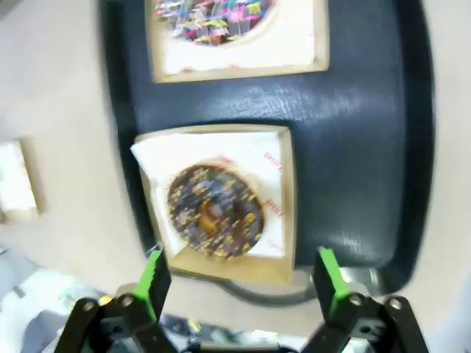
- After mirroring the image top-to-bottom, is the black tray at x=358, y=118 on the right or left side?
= right
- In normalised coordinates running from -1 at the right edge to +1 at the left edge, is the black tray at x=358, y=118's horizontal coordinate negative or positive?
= negative
